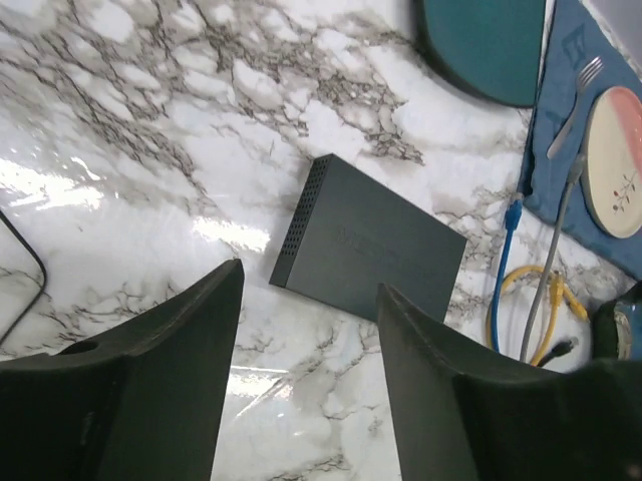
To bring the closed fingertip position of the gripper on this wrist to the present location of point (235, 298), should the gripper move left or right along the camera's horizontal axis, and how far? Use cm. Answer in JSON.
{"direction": "left", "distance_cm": 2.6}

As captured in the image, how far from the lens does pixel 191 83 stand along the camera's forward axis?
244 millimetres

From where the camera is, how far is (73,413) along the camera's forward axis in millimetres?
52

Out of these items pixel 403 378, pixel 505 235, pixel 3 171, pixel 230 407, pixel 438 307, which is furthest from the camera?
pixel 505 235

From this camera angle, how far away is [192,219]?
0.811ft

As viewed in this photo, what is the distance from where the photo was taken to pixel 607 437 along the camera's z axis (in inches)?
1.31

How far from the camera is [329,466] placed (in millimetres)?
310

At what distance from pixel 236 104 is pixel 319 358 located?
0.633ft

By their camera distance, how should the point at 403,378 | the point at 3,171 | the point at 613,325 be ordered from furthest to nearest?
the point at 613,325 → the point at 3,171 → the point at 403,378

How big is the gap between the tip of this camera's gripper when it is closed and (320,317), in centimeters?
15.6

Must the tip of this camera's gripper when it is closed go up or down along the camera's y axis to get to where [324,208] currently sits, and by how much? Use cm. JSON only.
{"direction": "up", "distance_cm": 4.4}

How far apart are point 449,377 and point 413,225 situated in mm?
259

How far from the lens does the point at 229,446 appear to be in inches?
10.41

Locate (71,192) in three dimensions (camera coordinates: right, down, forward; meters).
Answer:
(-0.137, -0.029, 0.212)

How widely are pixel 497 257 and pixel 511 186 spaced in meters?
0.08

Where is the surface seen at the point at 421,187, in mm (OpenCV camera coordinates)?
(89, -52, 355)

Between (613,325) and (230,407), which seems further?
(613,325)

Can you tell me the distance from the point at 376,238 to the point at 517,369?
0.748 feet

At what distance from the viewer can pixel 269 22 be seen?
27.1 cm

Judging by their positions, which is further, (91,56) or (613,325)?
(613,325)

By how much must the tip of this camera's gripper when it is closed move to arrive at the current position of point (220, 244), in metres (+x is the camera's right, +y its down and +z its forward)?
(-0.061, -0.020, 0.108)

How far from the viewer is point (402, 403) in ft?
0.33

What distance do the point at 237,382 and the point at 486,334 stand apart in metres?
0.27

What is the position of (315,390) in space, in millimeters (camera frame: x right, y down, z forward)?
(-6, 111, 300)

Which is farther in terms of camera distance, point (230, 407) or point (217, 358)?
point (230, 407)

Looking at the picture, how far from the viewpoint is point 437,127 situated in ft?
1.20
